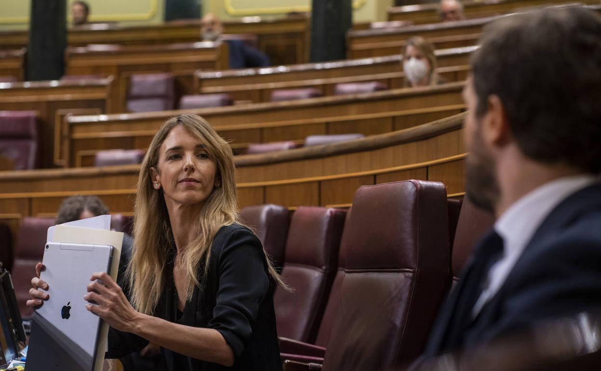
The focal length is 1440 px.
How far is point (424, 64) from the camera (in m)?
6.991
